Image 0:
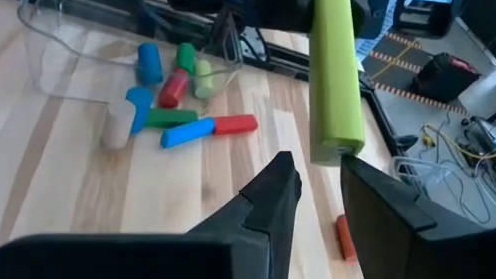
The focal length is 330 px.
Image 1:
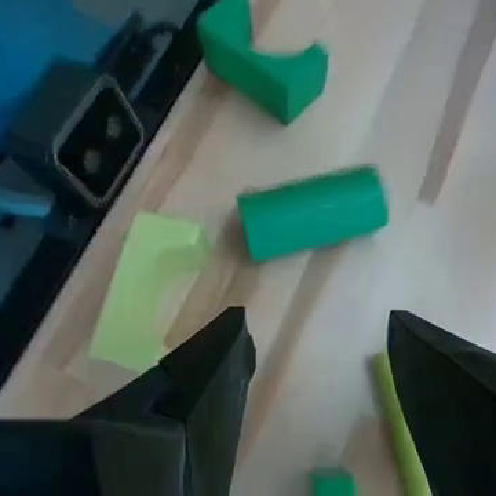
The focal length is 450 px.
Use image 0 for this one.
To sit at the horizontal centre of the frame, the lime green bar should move left.
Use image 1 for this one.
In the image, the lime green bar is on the left.
